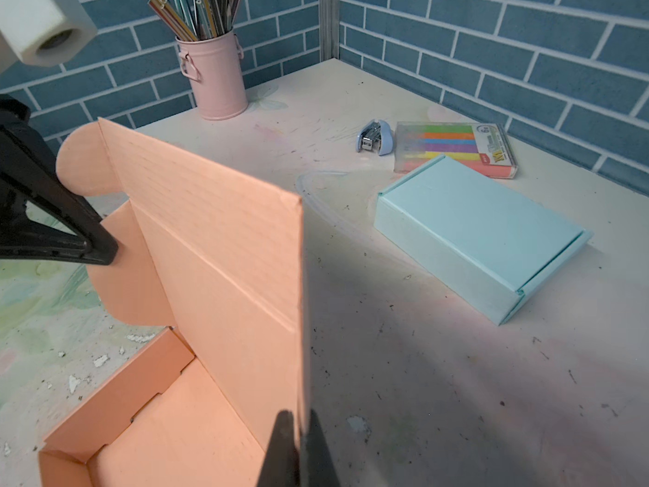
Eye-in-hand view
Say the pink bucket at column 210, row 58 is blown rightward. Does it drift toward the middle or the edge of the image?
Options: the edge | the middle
the middle
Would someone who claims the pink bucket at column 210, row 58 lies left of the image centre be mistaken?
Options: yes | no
no
